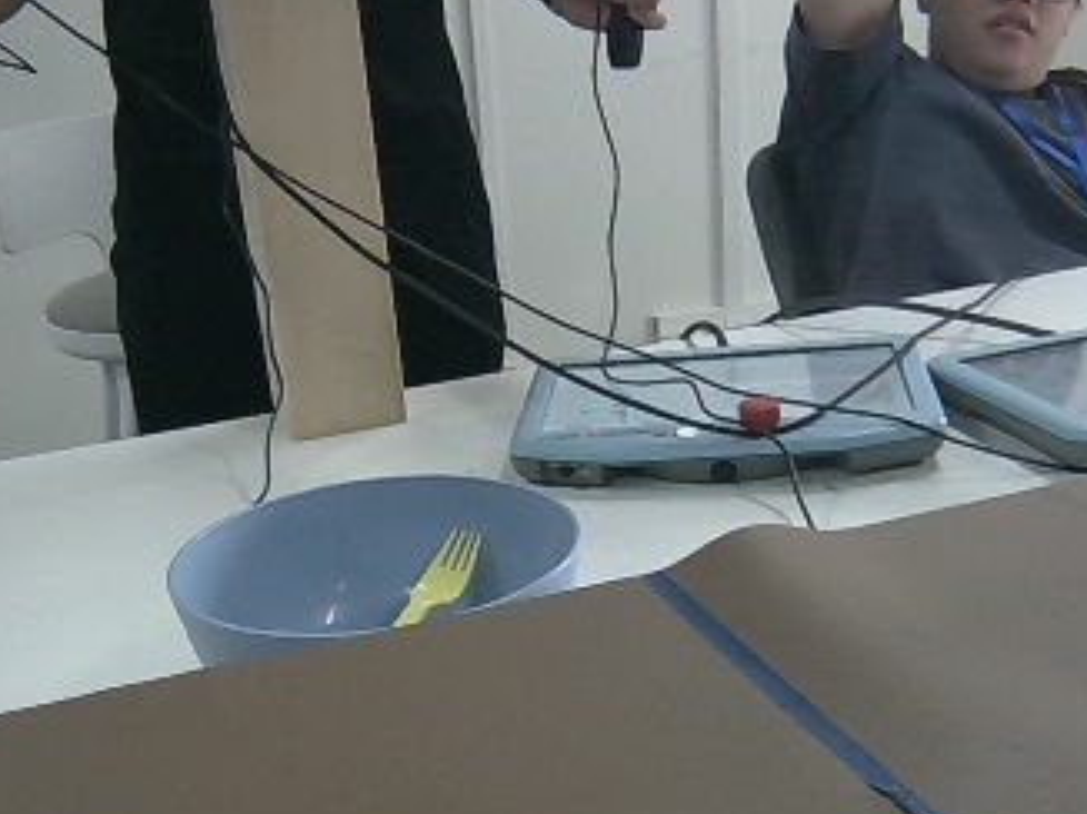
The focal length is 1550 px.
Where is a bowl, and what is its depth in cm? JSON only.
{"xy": [311, 565], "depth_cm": 79.9}
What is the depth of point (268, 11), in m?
1.092
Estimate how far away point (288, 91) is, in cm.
111.5
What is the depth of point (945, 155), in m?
1.650
